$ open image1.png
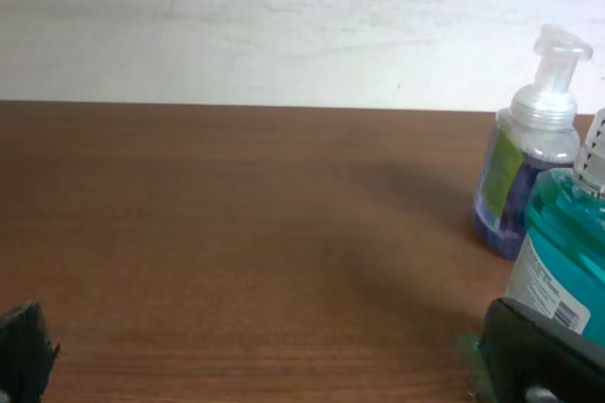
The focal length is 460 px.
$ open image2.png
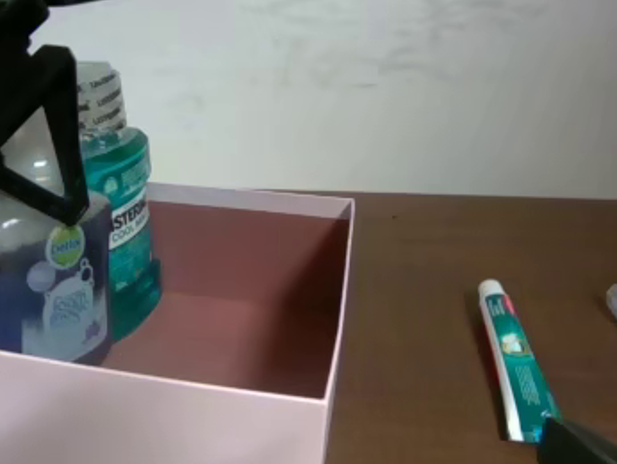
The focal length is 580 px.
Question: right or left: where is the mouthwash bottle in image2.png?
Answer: left

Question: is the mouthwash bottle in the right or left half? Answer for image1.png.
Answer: right

